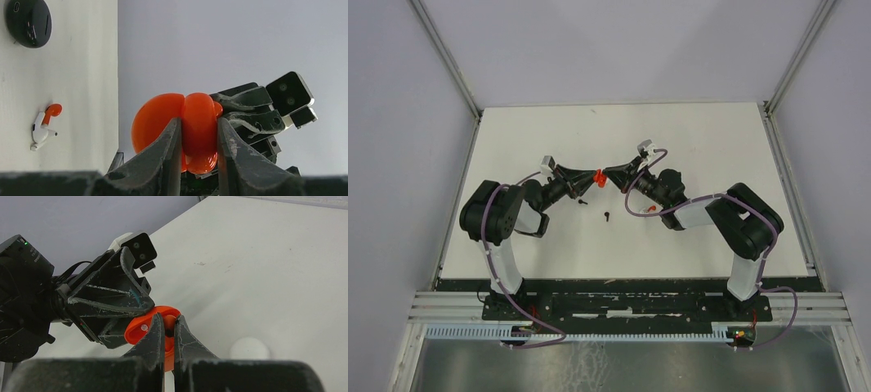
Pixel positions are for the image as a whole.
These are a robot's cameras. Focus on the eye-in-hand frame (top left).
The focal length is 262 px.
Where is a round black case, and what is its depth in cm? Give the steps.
Pixel: (29, 19)
Edge pixels: (5, 20), (50, 20)
Size in the image = 50 - 5 = 45 px
Real size ~ 3.9 cm
Depth = focal length * real size / size in the image = 262 * 3.9 / 45 = 22.7 cm
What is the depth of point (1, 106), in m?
0.21
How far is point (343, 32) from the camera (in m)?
0.87
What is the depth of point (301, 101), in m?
0.28
